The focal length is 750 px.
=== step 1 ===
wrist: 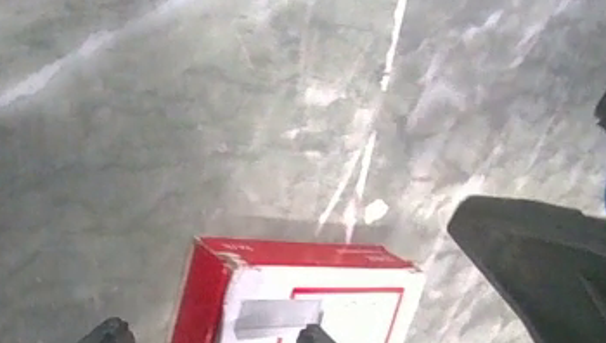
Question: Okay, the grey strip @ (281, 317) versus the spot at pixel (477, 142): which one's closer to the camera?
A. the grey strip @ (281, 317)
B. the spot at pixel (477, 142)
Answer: A. the grey strip @ (281, 317)

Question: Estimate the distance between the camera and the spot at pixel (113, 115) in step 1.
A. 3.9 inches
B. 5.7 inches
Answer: B. 5.7 inches

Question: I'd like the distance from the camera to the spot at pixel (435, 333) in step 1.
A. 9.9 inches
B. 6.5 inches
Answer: A. 9.9 inches

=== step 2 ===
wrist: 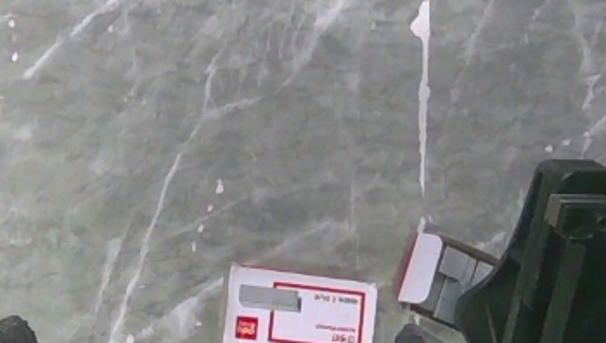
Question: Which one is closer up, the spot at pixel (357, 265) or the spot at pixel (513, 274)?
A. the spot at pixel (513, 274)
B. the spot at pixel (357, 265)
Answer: A. the spot at pixel (513, 274)

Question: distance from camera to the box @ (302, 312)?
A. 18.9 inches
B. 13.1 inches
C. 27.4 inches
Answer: B. 13.1 inches

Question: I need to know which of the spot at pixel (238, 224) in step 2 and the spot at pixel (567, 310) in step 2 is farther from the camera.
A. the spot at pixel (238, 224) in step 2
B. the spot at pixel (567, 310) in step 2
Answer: A. the spot at pixel (238, 224) in step 2

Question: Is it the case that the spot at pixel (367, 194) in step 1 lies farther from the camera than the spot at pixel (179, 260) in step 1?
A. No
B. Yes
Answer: B. Yes

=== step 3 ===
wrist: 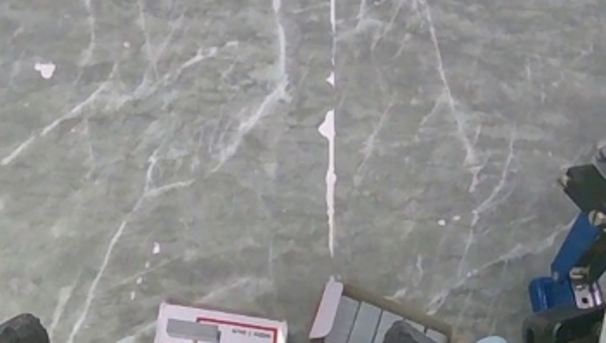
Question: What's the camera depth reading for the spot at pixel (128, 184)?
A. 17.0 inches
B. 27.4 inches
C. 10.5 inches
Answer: A. 17.0 inches

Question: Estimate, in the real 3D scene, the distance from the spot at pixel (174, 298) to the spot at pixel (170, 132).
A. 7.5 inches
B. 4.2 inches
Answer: B. 4.2 inches

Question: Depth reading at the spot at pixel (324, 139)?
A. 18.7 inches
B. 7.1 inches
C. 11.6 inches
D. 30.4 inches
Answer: A. 18.7 inches

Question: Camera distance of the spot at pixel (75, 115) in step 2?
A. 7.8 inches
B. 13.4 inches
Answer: B. 13.4 inches

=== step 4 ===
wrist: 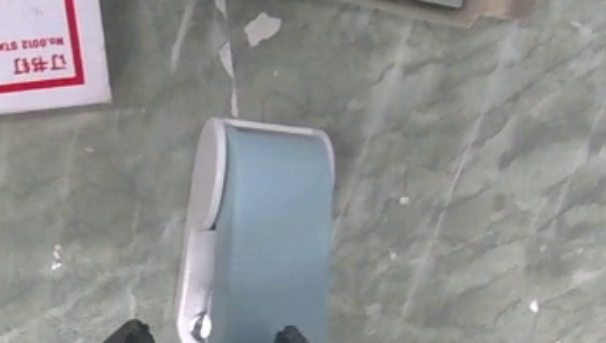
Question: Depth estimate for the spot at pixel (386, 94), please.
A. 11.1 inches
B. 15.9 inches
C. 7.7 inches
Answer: C. 7.7 inches

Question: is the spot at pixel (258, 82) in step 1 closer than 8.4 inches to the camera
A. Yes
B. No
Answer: A. Yes

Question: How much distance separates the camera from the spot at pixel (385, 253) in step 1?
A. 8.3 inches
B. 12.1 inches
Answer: A. 8.3 inches

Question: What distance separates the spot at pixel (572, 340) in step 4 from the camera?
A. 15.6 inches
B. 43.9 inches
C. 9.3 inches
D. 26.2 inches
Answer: C. 9.3 inches

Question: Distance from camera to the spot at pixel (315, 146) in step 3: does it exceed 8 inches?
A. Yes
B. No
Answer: A. Yes

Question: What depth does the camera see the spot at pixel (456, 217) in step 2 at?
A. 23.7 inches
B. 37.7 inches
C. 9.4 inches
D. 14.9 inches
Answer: D. 14.9 inches

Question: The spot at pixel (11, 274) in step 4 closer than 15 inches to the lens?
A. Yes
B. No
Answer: A. Yes

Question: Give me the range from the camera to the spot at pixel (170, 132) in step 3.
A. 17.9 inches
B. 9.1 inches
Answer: A. 17.9 inches

